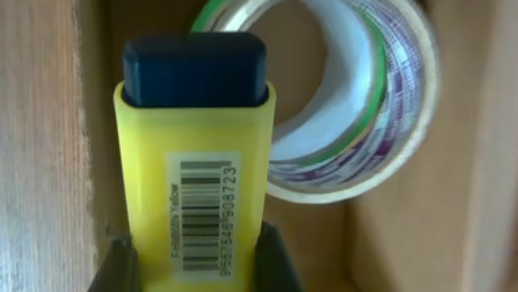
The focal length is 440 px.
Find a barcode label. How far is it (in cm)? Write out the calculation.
Pixel: (204, 173)
Opposite edges: (170, 216), (235, 216)
Size in the image = 235 - 170 = 65 px
Physical size ≈ 1.1 cm
Distance from the camera = focal length × physical size / size in the image = 440 × 1.1 / 65 = 7.4 cm
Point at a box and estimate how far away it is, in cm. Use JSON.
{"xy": [435, 257], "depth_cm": 17.7}
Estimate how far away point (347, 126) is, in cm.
19.4
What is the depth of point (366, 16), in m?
0.181
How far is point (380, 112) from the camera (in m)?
0.187
